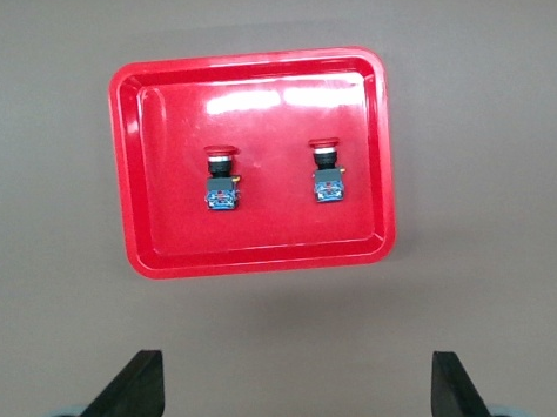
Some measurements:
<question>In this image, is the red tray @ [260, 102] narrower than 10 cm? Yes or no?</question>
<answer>No</answer>
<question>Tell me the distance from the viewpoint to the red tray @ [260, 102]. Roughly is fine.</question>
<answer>22 in</answer>
